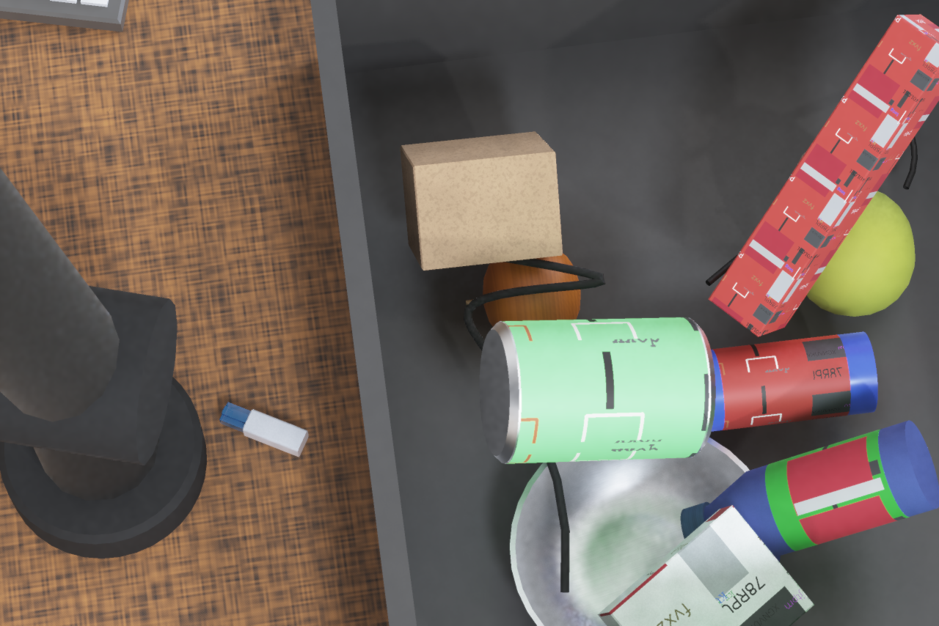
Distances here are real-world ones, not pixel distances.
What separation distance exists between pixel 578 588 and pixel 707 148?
28.3 cm

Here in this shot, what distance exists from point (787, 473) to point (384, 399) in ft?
0.710

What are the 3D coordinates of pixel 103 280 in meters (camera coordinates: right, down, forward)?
(-0.213, -0.019, 1.560)

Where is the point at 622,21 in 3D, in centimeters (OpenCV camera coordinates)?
(9.1, -17.3, 159.3)

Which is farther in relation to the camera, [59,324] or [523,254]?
[523,254]

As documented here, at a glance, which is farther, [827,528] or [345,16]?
[345,16]

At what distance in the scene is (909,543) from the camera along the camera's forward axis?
4.900 feet

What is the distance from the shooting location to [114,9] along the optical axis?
1.612 metres

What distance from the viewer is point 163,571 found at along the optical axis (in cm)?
149.4

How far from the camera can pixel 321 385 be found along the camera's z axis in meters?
1.535

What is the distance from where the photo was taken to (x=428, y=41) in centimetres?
158.3

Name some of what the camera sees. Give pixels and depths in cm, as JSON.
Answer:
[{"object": "bottle", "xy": [831, 490], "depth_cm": 139.8}]

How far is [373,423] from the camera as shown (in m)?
1.398

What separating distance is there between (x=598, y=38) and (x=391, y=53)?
12.5 centimetres

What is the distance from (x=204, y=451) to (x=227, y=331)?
83mm

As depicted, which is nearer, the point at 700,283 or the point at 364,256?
the point at 364,256

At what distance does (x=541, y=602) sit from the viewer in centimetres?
145.9

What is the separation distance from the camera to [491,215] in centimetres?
146.5
